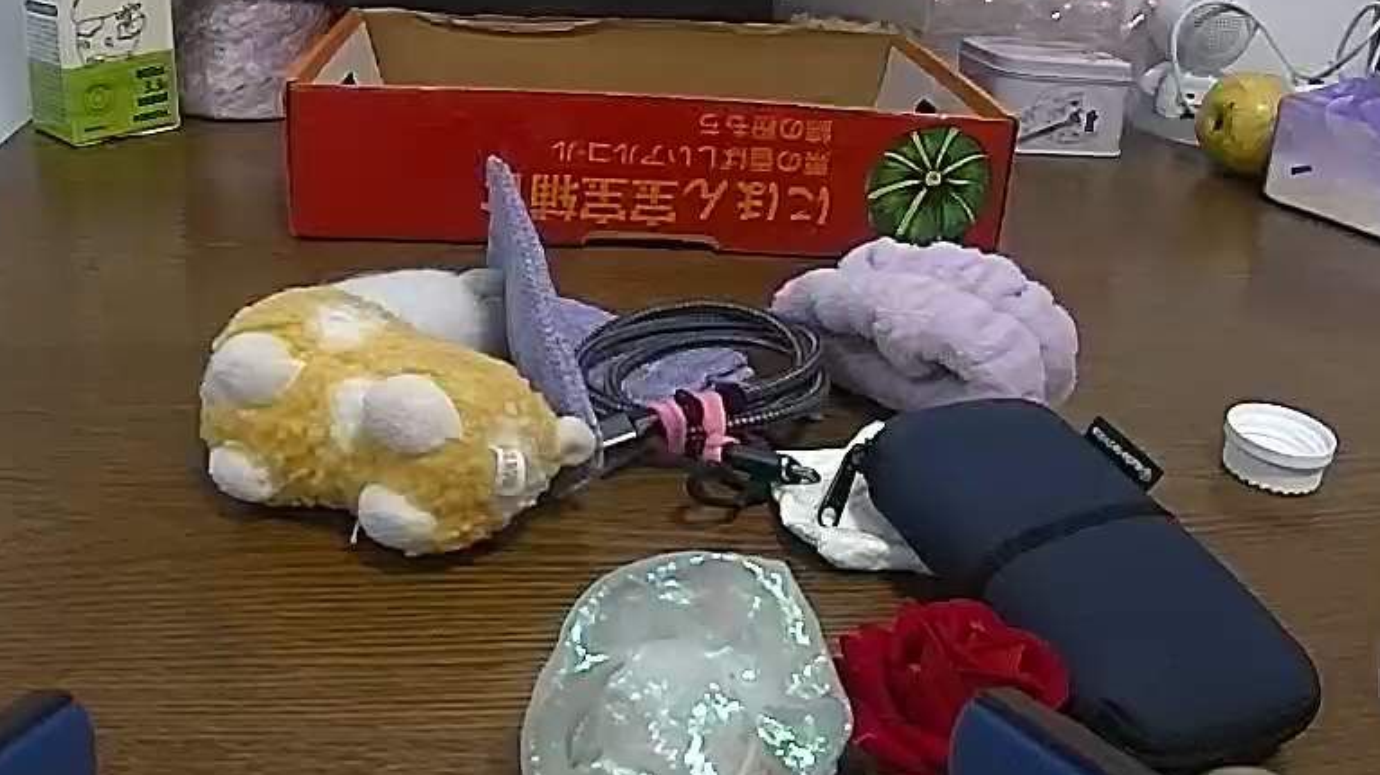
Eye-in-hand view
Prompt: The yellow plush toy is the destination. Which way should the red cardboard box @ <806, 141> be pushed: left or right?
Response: left

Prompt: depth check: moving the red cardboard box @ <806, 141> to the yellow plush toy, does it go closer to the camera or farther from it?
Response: closer

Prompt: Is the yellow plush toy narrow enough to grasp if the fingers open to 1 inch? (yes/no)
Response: no

